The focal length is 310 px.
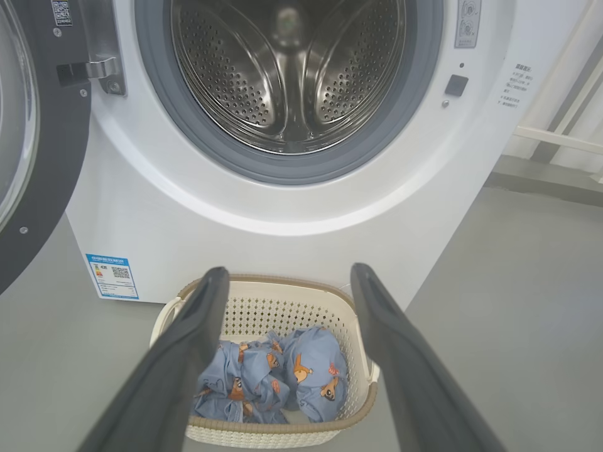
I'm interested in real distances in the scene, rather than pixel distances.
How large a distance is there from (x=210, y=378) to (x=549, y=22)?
0.577 metres

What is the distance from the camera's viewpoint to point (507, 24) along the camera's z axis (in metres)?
0.317

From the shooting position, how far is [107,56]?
0.301 meters

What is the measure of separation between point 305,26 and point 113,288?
0.503 m

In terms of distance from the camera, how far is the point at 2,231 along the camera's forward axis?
262 millimetres

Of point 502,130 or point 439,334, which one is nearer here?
point 502,130

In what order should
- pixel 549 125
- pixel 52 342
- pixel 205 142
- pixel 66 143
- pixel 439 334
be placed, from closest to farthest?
pixel 66 143 < pixel 205 142 < pixel 52 342 < pixel 439 334 < pixel 549 125

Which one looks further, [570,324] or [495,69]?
[570,324]

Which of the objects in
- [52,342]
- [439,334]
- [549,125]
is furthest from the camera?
[549,125]

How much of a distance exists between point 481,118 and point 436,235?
186mm

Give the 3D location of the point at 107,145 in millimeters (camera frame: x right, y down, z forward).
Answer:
(-237, -98, 369)

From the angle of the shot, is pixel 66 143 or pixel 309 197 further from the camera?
pixel 309 197

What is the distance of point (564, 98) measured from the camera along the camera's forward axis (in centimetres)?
120.2

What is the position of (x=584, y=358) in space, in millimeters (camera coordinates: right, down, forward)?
(613, 287, 658)

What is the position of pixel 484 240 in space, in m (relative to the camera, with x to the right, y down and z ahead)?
(0.563, 0.045, 0.954)

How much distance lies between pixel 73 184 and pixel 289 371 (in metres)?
0.361

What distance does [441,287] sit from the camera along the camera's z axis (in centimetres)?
75.7

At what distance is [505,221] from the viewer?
3.527 ft

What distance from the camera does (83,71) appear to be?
287 millimetres

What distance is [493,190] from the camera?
125.1cm

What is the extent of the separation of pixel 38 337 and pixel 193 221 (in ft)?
1.098

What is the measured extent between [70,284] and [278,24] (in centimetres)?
58.3

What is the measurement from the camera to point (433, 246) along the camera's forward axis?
0.505m
